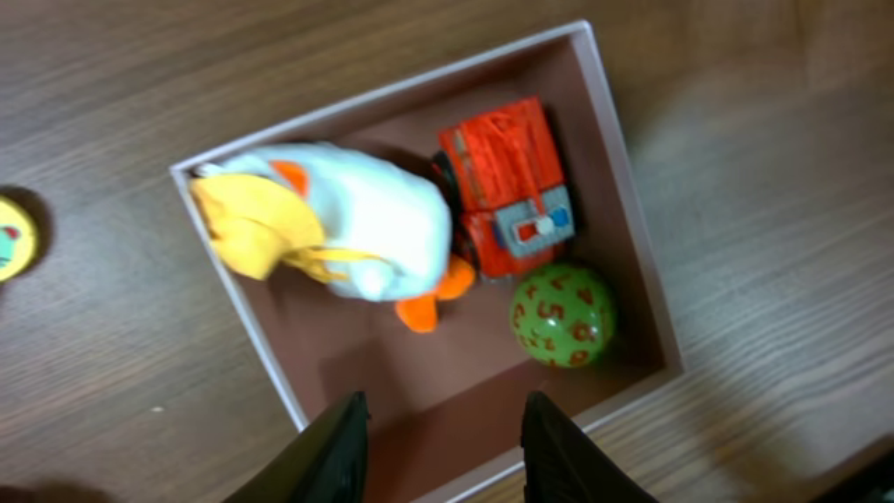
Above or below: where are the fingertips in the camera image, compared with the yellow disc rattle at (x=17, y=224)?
Below

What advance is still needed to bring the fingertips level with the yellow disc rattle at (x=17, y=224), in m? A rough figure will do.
0.14

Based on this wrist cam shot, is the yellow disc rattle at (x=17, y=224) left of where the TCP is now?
Yes

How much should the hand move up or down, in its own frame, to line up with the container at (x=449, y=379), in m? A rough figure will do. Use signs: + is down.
0.14

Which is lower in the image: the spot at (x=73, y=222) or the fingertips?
The fingertips

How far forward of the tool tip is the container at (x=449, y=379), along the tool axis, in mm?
166

